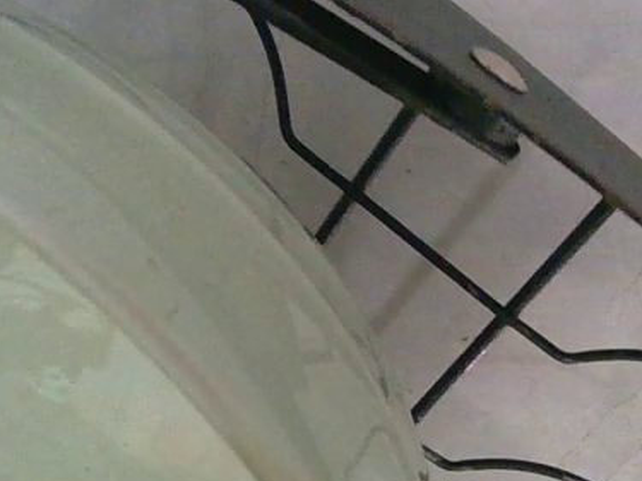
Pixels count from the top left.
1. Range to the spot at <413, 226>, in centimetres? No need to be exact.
15 cm
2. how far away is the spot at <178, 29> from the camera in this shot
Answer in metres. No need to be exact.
0.15 m
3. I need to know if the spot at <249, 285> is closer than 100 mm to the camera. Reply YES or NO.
YES
